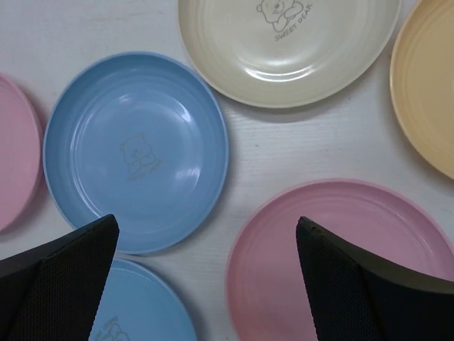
Q1. Sideways move to line up with the blue plate at column 137, row 143, please. Answer in a sentence.
A1. My estimate is 8.1 centimetres left.

Q2. In the direction the gripper is pointing, how far off is the pink plate at column 6, row 131? Answer in a sentence.
A2. It's 19.2 centimetres.

Q3. The pink plate at column 6, row 131, left or right of the fingertips, and how much? Tell me briefly.
A3. Should be 24.3 centimetres left.

